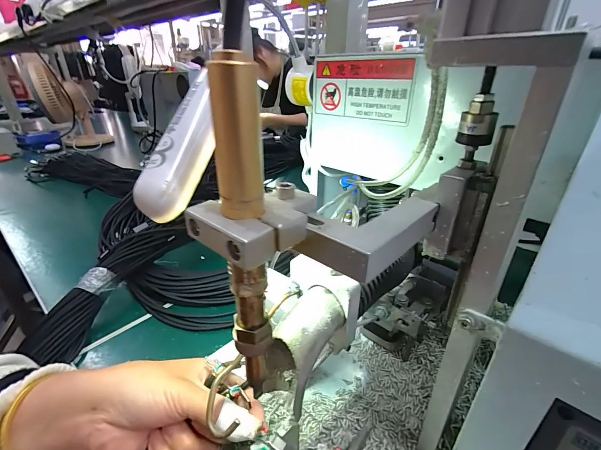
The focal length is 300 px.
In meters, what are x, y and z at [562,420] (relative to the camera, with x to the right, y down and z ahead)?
(0.136, 0.102, 0.158)

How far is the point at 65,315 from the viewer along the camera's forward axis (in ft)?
1.102

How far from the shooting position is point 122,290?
448 mm

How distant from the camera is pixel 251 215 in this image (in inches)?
4.56

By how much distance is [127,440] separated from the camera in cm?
19.0

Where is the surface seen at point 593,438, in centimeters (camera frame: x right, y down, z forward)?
(14.5, 10.6, 15.1)

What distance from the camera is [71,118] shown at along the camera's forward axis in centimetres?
133.8

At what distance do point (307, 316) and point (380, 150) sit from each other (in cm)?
16.8

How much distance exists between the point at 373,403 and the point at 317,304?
136 millimetres

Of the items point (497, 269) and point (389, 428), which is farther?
point (389, 428)

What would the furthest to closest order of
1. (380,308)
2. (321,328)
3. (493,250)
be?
(380,308) → (321,328) → (493,250)

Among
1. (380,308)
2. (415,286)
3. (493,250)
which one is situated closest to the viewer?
(493,250)

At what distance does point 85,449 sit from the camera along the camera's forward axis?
185 mm

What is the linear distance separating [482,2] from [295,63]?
21.0 cm

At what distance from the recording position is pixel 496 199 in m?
0.133

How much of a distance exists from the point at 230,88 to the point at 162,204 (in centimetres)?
5.7

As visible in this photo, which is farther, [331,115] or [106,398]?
[331,115]

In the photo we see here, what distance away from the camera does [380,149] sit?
0.902 feet

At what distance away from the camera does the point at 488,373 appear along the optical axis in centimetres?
15.8

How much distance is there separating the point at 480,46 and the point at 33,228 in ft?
5.806

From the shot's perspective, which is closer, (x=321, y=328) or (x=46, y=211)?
(x=321, y=328)

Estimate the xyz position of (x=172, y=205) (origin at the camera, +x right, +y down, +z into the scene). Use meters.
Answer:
(-0.055, -0.008, 0.131)

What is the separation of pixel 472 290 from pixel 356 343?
0.190 m
